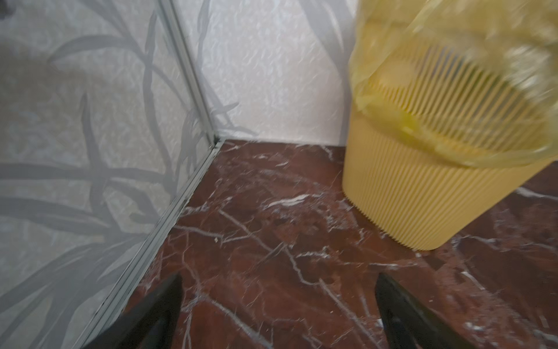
The yellow bin located at (421, 195) is to the right of the end effector, true? Answer yes or no. -> Yes
What's the depth to the yellow bin located at (421, 195)? -> 248 millimeters
